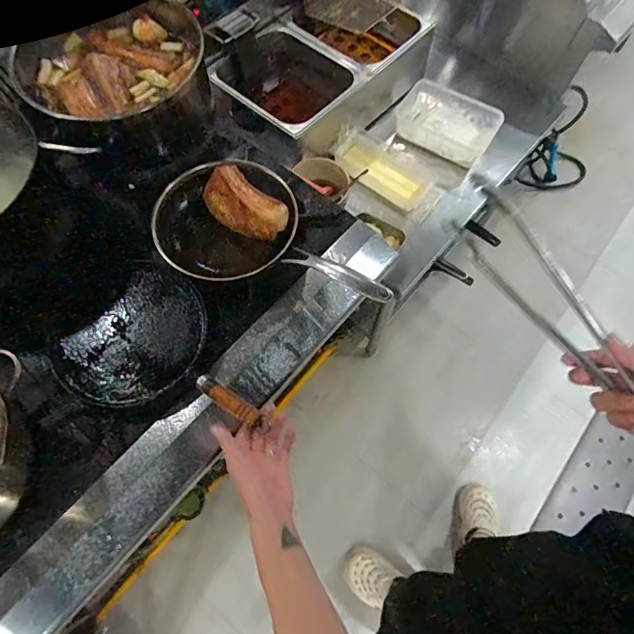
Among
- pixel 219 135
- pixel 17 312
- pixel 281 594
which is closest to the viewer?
pixel 281 594

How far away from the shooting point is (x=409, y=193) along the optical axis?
109.4 cm

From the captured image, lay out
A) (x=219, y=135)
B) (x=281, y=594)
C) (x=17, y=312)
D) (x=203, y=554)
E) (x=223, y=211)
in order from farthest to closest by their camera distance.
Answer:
1. (x=203, y=554)
2. (x=219, y=135)
3. (x=223, y=211)
4. (x=17, y=312)
5. (x=281, y=594)

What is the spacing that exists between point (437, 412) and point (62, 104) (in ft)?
4.23

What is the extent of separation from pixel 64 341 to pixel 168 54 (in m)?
0.55

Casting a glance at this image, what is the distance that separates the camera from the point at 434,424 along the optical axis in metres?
1.43

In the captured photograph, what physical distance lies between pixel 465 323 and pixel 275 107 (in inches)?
35.42

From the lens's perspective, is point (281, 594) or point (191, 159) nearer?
point (281, 594)

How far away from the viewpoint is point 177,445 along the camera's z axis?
2.210 feet

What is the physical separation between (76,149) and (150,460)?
494 millimetres

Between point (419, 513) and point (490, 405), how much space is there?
41.9 cm

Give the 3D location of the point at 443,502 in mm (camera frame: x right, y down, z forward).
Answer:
(397, 581, 1350)

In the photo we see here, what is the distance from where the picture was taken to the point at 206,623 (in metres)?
1.22

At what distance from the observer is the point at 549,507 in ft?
4.47

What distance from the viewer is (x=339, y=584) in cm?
124.4

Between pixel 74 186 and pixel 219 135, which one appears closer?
pixel 74 186

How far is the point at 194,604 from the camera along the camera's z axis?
121.6 cm

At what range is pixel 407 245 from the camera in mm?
1021

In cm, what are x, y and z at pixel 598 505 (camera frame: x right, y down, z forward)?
(85.9, 57.7, 131.5)

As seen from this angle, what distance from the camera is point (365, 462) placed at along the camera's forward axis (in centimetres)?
136.4

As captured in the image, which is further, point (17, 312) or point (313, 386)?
point (313, 386)

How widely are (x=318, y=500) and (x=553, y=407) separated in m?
0.80

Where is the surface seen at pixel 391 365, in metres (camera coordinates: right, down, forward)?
(0.249, 0.162, 1.442)
